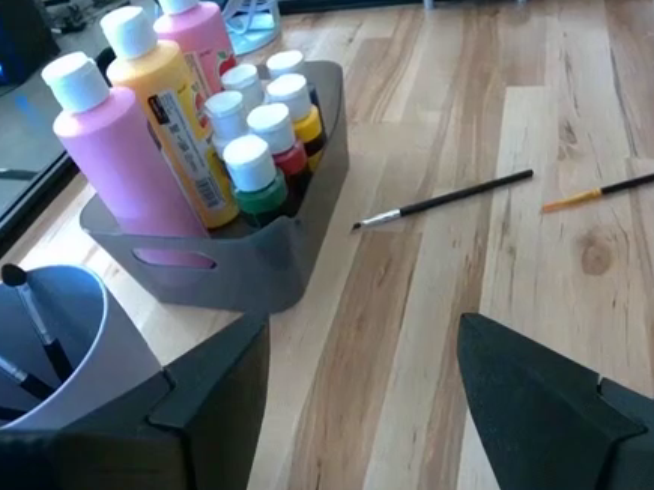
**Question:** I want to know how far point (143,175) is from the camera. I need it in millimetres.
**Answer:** roughly 287 mm

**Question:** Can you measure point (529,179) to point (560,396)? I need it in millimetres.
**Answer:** roughly 329 mm

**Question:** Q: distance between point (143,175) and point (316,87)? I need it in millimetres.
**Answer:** roughly 152 mm

